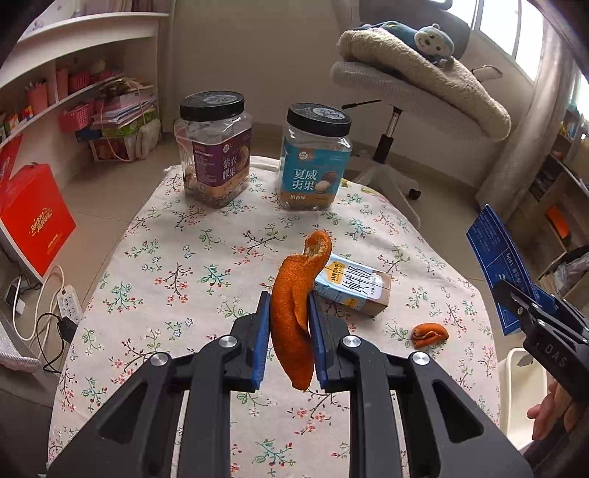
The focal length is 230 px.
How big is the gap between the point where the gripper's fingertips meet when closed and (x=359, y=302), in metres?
0.147

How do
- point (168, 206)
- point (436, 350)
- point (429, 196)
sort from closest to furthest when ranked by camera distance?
point (436, 350) → point (168, 206) → point (429, 196)

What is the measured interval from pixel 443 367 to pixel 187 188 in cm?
47.8

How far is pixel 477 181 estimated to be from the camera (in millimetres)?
1129

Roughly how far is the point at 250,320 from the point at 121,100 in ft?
3.626

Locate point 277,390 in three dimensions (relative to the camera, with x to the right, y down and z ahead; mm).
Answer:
(-12, 147, 192)

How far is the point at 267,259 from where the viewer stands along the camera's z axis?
29.7 cm

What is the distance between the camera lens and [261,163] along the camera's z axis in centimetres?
43.0

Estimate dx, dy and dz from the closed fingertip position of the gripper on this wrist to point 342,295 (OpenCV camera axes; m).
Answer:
(0.060, 0.025, 0.120)

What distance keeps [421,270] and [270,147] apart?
3.221 feet

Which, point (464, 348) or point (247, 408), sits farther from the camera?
point (464, 348)

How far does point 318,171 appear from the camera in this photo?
0.316 metres

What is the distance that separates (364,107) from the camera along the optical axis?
0.986 metres

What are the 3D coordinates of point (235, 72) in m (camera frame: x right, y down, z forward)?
(-0.273, -0.861, 0.883)

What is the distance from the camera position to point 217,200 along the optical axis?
338 millimetres

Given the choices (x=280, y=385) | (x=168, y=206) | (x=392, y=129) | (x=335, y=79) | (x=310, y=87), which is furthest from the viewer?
(x=310, y=87)

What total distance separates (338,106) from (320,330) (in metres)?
1.205

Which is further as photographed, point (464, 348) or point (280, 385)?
point (464, 348)

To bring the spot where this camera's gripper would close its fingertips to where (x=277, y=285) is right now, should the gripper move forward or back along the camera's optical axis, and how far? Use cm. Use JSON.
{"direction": "back", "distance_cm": 2.0}

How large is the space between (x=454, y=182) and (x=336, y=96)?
940 millimetres

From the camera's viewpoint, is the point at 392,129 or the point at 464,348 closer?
the point at 464,348

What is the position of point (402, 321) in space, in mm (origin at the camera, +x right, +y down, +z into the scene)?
(150, 104, 264)

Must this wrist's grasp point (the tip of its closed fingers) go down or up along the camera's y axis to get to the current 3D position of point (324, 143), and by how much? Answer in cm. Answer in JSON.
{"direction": "up", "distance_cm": 16.9}

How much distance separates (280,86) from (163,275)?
1.081 m

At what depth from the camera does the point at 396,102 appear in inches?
17.65

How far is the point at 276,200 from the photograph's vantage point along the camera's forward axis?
385 mm

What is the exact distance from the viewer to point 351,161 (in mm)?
870
